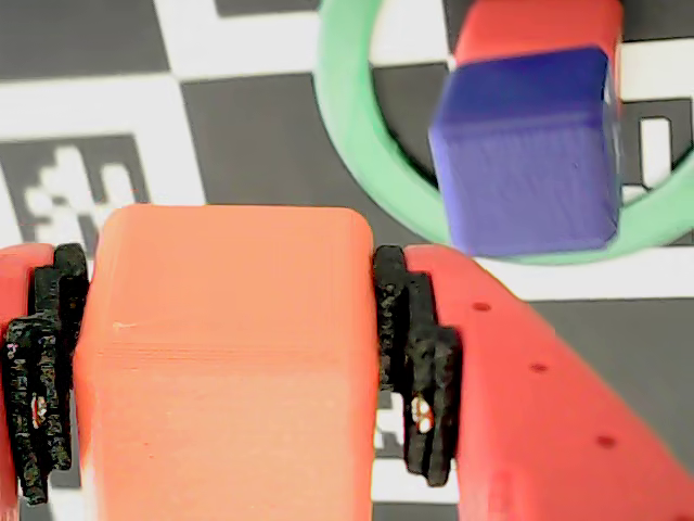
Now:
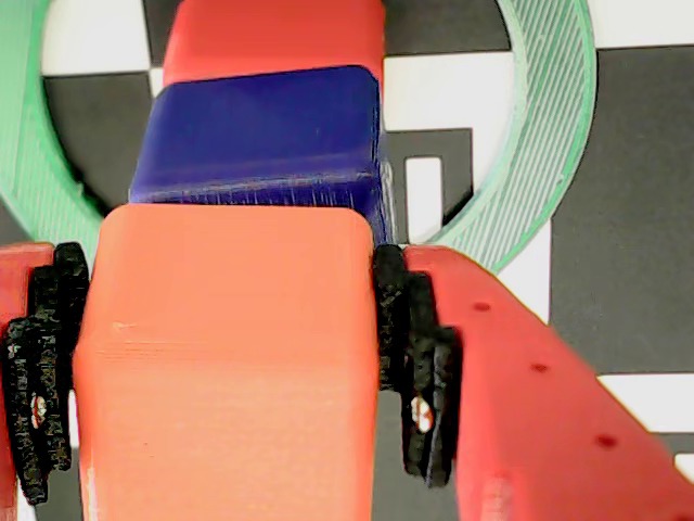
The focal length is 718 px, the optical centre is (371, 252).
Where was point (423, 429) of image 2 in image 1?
moved
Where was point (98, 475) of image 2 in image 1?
moved
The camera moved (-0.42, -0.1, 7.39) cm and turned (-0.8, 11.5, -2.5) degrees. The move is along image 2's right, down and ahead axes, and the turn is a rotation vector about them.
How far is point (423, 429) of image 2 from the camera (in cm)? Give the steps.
In image 1: it moved, so can't triangulate
Depth ≈ 10.4 cm
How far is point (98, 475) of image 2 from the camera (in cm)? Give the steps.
In image 1: it moved, so can't triangulate
Depth ≈ 10.9 cm
